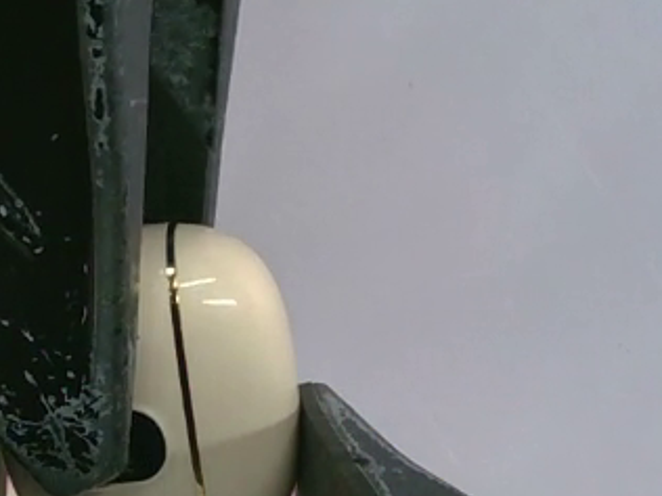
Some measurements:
How far is point x=468, y=407 located from point x=34, y=329 (metres)? Return JSON.

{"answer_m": 0.427}

Is point x=34, y=329 more in the foreground than point x=598, y=438? Return JSON.

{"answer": true}

Distance of point x=285, y=281 relative to point x=350, y=294 (metres)? Return JSON.

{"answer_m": 0.044}

How far back from the lens is point x=616, y=183 (metres)? Return JSON.

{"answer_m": 0.441}

